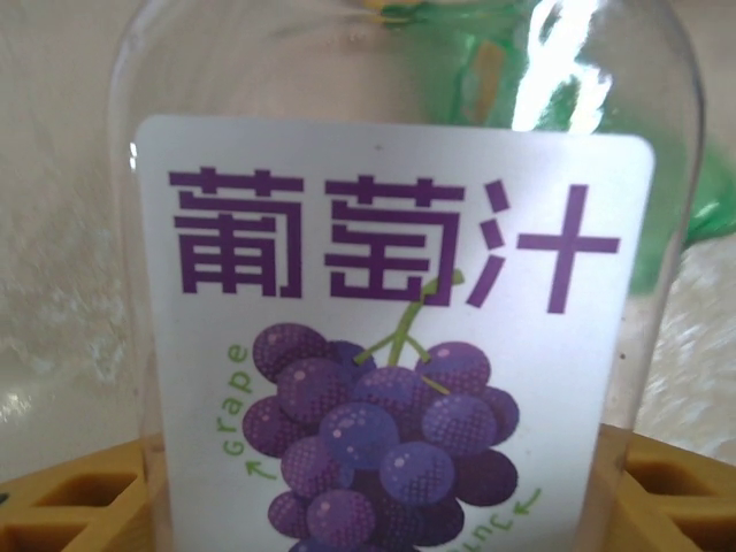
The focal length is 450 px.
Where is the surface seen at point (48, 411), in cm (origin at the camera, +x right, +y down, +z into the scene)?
(-15.4, 6.8, 21.7)

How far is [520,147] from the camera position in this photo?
0.158ft

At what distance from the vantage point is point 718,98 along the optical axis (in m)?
0.202

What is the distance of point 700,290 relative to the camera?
0.199 m

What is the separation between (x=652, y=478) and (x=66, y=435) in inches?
9.64

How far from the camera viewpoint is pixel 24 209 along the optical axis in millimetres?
222

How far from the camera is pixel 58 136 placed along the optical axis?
222 millimetres

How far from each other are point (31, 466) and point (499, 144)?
0.874 feet

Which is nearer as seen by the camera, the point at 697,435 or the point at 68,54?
the point at 697,435

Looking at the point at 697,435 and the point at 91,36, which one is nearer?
the point at 697,435

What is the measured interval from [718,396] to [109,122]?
0.312 m

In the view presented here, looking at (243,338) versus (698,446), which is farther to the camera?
(698,446)

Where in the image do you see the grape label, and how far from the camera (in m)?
(391, 289), 0.052 m

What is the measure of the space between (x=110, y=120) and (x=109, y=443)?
158mm

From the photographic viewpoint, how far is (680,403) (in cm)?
19.8

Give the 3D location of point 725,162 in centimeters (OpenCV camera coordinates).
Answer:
(16.3, -5.0, 20.0)

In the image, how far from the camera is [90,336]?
0.712 feet

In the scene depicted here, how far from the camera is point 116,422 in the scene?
0.703ft
